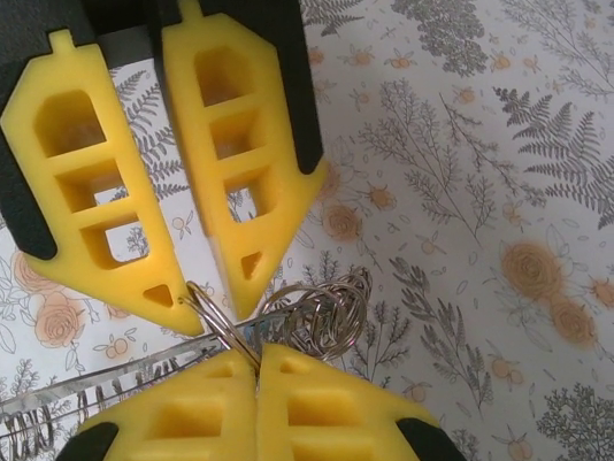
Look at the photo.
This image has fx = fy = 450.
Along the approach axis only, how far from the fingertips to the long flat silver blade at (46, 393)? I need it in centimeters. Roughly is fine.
12 centimeters from the fingertips.
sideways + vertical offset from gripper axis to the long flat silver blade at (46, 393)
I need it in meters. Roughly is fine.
It's 0.12 meters to the left and 0.14 meters down.
